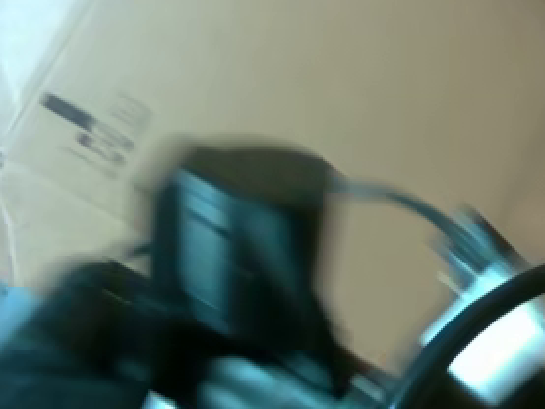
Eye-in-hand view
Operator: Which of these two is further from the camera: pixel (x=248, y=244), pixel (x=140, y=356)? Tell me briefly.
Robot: Pixel (x=140, y=356), it's more distant.
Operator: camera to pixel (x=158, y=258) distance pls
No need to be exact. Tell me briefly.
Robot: It's about 25 centimetres away.
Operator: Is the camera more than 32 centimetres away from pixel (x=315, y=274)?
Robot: No
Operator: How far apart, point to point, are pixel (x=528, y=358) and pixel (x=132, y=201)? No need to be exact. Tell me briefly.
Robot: About 78 centimetres apart.
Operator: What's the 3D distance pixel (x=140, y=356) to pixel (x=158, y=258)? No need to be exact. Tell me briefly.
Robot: About 5 centimetres, straight-line.
